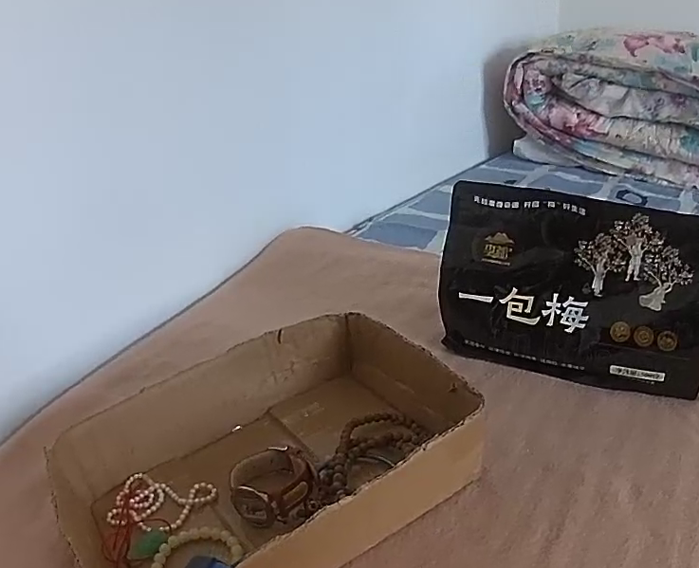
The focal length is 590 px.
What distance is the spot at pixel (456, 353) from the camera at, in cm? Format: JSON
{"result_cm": 51.4}
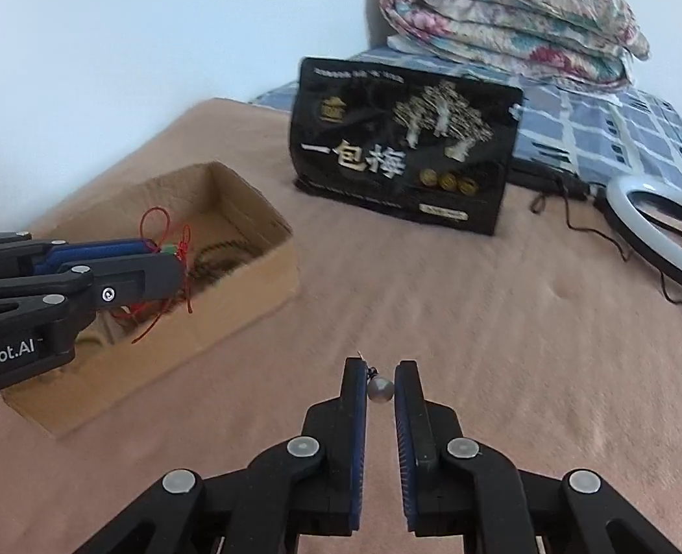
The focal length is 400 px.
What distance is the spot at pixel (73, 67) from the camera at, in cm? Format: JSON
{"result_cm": 39.2}
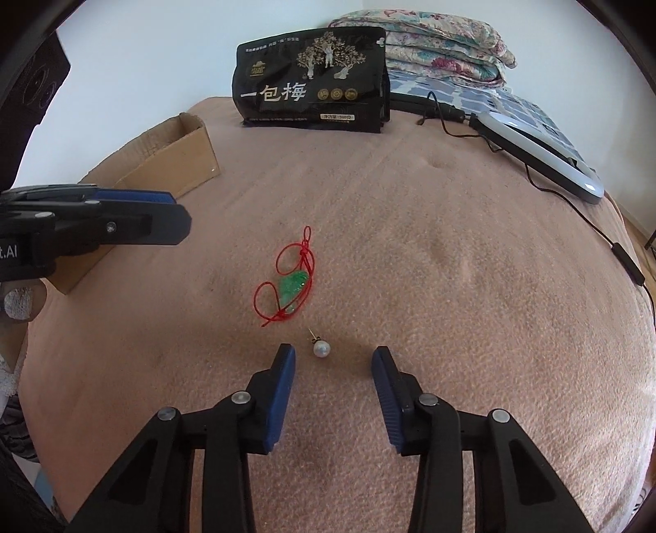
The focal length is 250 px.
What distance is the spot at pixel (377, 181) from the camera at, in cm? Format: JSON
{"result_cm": 21.4}
